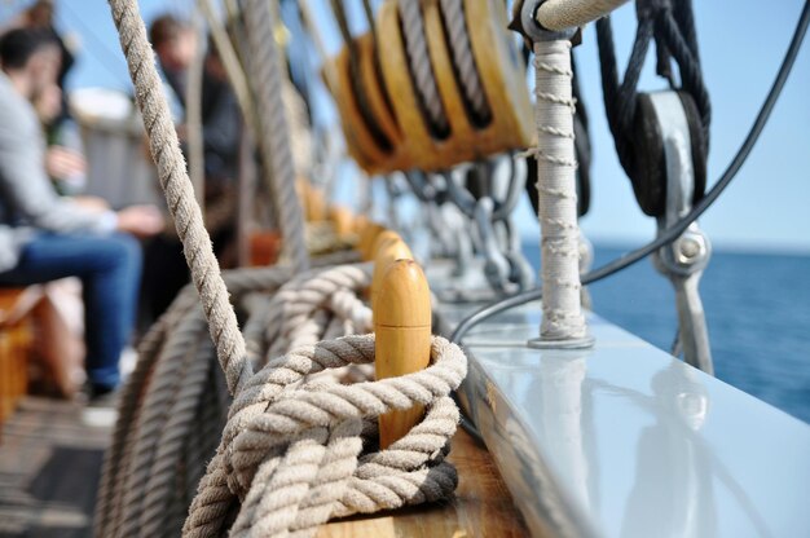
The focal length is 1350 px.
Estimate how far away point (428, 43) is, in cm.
156.3
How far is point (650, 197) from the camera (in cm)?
133.0
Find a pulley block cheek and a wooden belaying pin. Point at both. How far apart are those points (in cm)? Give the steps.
Pulley block cheek: pixel (656, 157), depth ≈ 131.8 cm
Wooden belaying pin: pixel (401, 338), depth ≈ 103.8 cm
Offset across the image ≈ 29.7 cm
Depth offset = 131.8 - 103.8 = 28.0 cm
Distance = √(offset across the image² + depth offset²) = √(29.7² + 28.0²) = 40.8 cm
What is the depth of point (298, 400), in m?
1.01
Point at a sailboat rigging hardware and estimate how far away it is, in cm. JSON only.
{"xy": [692, 241], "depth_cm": 133.2}
